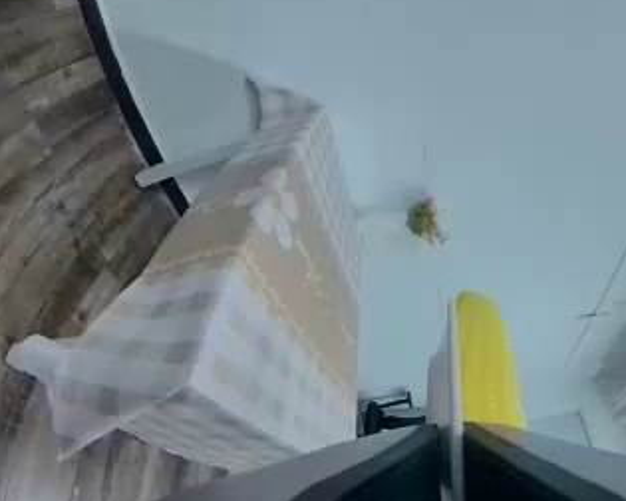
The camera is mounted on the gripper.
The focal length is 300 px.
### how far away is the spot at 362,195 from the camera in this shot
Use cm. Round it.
119 cm

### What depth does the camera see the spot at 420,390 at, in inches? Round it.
89 in

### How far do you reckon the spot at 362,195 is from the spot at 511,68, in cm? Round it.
71 cm

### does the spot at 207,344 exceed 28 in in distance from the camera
no

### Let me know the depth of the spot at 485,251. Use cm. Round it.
123 cm

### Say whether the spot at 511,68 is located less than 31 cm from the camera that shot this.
no

